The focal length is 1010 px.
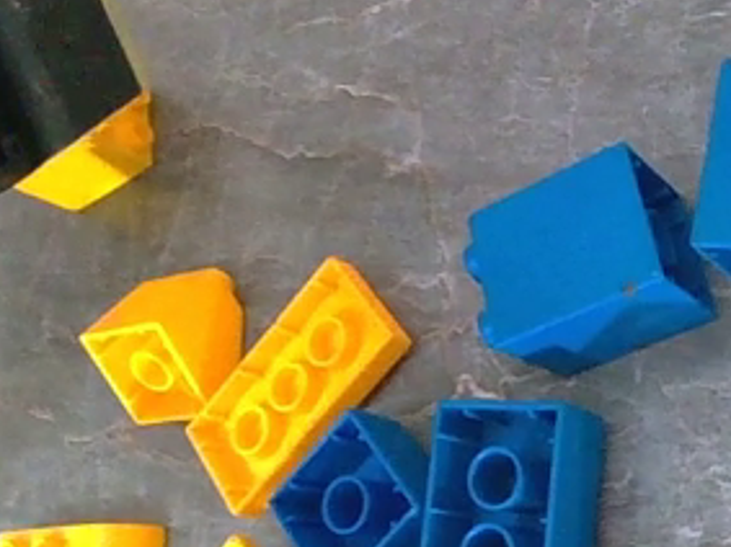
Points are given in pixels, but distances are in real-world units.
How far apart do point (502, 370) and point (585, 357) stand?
0.028m

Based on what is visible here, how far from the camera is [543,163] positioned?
9.76 inches

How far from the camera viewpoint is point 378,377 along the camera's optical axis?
0.252 metres

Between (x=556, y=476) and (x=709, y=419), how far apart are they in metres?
0.036

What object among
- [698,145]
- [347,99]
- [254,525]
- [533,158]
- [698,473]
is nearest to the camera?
[698,473]

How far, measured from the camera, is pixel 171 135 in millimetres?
343

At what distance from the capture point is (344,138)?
293mm

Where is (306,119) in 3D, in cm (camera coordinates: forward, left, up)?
(30.5, 1.7, 4.5)

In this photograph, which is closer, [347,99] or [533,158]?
[533,158]

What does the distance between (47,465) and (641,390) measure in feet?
0.670

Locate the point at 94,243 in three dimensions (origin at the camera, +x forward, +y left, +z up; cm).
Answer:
(35.3, 8.9, 0.9)

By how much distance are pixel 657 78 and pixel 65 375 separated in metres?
0.213

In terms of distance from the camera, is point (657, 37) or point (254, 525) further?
point (254, 525)

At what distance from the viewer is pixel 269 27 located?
327mm

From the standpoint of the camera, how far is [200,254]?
31.8 cm

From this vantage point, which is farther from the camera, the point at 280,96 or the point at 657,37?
the point at 280,96

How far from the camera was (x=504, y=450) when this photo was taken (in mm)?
207

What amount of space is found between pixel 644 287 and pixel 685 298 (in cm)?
1.4

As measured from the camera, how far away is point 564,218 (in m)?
0.203

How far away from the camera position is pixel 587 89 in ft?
0.808

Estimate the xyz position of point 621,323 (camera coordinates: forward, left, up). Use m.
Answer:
(0.201, -0.052, -0.010)

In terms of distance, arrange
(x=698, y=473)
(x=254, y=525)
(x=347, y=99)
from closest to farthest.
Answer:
(x=698, y=473) < (x=254, y=525) < (x=347, y=99)

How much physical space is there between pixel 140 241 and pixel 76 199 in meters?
0.034
